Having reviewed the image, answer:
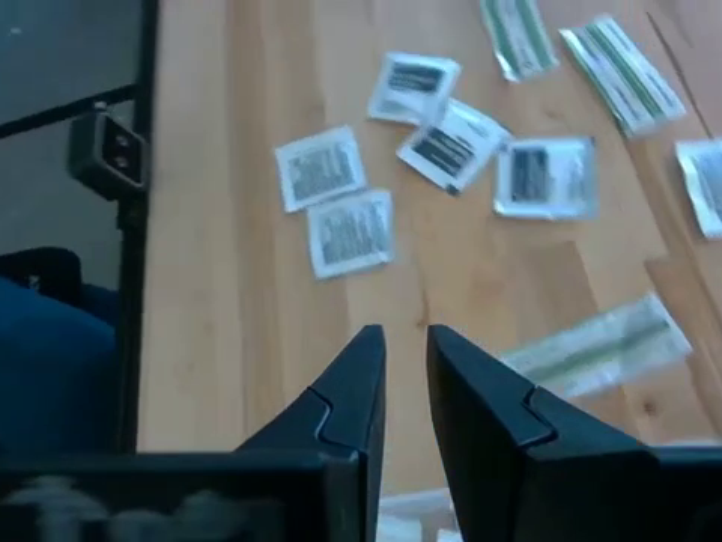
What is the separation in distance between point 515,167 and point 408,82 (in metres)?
0.100

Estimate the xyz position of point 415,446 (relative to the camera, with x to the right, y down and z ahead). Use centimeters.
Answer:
(2.9, 9.1, 25.4)

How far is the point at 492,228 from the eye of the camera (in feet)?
0.938

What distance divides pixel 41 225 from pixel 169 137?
4.648 ft

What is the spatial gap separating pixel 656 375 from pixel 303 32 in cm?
33.8

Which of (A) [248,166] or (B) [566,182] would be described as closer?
(B) [566,182]

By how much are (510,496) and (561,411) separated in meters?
0.014

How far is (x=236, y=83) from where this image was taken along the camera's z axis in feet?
1.247

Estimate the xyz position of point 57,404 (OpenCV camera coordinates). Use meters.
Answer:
(-0.281, 0.123, 0.456)

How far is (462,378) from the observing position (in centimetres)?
8.0

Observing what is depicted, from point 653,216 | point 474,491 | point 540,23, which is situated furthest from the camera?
point 540,23

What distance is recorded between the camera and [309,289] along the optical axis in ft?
0.990

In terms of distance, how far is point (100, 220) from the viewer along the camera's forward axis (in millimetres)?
1462

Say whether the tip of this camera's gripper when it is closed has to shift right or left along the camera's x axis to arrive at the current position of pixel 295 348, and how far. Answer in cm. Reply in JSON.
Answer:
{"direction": "left", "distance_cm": 5.1}

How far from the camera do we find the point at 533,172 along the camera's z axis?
0.952ft

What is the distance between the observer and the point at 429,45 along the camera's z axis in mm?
346

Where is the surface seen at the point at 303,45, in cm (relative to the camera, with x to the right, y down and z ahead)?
(-4.5, -17.4, 37.7)

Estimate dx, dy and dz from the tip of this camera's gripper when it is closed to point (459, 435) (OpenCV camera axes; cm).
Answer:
(0.4, 1.0, -2.6)

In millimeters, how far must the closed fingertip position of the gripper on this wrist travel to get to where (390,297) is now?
177

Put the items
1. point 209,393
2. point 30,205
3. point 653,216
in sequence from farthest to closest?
point 30,205
point 209,393
point 653,216

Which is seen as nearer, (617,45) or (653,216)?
(653,216)

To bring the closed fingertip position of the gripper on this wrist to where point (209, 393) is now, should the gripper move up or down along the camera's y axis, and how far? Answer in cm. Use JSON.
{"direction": "down", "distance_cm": 5.5}

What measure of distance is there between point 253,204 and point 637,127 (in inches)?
9.63

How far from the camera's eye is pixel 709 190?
26.0cm

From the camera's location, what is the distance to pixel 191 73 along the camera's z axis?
398 millimetres

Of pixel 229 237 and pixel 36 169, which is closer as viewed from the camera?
pixel 229 237

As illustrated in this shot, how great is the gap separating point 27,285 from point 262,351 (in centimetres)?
59.5
